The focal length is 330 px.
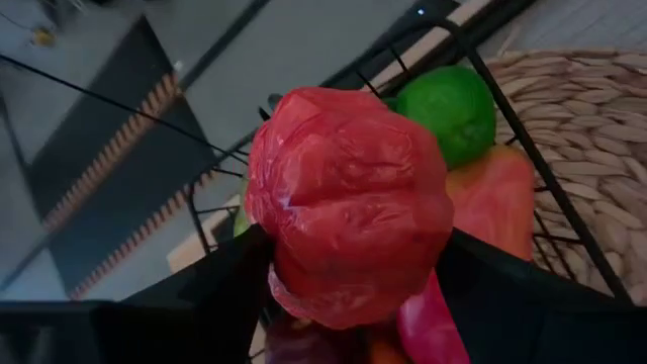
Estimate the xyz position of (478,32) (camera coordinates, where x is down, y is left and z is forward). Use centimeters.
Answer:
(-13.2, -13.2, 28.2)

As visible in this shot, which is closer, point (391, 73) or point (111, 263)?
point (391, 73)

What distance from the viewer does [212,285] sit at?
6.4 centimetres

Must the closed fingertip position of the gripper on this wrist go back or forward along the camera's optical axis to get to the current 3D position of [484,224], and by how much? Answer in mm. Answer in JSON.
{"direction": "forward", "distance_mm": 41}

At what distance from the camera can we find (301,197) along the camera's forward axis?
8.6 cm

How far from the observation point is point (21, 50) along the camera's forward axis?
7.431 feet

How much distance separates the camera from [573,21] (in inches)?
10.36

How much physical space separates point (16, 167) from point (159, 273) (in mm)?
1582

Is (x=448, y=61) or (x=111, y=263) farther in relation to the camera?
(x=111, y=263)

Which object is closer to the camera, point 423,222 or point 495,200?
point 423,222

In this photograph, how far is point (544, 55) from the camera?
26.3 centimetres

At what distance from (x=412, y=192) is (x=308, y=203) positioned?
0.092ft

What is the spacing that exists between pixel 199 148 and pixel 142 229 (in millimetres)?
577

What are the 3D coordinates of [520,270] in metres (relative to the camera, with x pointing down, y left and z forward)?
(0.019, -0.043, 0.072)

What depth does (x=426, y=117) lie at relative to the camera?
0.154 meters

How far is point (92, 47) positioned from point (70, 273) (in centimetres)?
136.4

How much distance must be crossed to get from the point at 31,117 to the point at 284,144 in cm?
293.4

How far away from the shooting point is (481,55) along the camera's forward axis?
28.9cm

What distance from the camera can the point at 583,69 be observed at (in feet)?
0.823

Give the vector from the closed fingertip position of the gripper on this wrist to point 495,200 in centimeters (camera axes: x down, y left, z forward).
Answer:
(-1.2, -7.0, 4.4)

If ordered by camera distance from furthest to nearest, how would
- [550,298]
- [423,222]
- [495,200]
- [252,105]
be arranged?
[252,105], [495,200], [423,222], [550,298]

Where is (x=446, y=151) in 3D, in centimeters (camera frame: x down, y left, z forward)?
(-1.6, -5.7, 15.4)

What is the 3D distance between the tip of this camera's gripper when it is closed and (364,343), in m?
0.120

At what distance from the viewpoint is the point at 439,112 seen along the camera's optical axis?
0.501ft

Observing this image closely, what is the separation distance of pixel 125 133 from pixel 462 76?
2.012 m

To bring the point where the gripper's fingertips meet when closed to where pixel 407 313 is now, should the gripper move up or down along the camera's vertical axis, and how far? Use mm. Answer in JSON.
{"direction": "down", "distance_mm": 43}

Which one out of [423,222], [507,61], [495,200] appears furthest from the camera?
[507,61]
